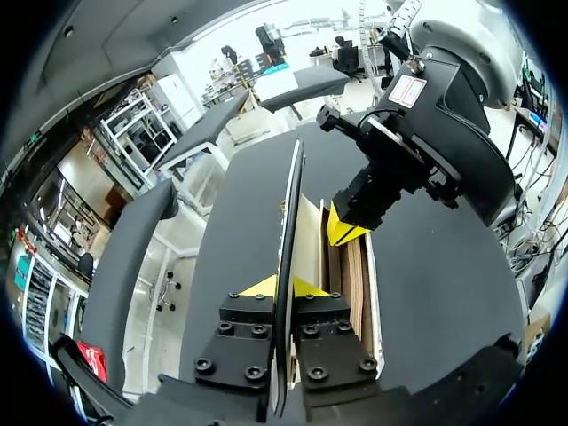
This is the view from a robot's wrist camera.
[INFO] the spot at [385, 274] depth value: 0.265 m.
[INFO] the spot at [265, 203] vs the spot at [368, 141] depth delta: 0.388 m.
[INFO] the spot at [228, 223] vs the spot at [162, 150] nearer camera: The spot at [228, 223].
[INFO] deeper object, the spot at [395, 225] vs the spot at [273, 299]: The spot at [395, 225].
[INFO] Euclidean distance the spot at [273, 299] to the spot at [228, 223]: 0.439 m.
